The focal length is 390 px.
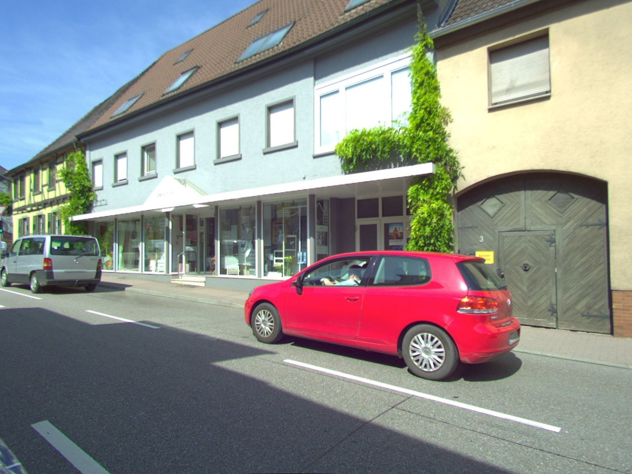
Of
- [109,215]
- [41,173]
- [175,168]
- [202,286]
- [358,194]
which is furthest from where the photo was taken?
[41,173]

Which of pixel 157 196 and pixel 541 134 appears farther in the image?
pixel 157 196

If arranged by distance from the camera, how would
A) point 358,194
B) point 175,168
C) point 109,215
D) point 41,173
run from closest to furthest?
point 358,194
point 175,168
point 109,215
point 41,173

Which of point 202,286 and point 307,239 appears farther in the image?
point 202,286

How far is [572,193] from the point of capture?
25.2 ft

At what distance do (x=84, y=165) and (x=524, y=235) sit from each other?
1957 centimetres

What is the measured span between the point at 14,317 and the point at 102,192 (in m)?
11.7

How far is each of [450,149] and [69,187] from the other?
19.6 metres

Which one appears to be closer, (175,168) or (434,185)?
(434,185)

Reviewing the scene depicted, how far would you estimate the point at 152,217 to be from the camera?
16.0 metres

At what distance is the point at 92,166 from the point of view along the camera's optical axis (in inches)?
745

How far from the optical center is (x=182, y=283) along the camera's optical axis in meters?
14.5

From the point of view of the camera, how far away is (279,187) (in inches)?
466

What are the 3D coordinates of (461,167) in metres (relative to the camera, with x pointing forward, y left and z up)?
(8.60, -3.09, 1.44)

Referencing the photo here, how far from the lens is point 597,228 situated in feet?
24.4

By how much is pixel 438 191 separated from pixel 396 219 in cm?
271

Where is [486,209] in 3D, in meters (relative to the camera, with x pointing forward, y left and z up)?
(8.56, -3.60, 0.57)

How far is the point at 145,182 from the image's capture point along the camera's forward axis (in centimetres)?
1602

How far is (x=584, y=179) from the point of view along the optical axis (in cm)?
754

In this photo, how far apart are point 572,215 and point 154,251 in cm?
1533

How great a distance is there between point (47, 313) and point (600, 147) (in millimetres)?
11260

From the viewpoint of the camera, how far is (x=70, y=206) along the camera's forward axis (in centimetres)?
2048

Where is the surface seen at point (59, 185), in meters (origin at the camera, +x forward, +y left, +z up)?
(21.10, 14.28, 2.78)
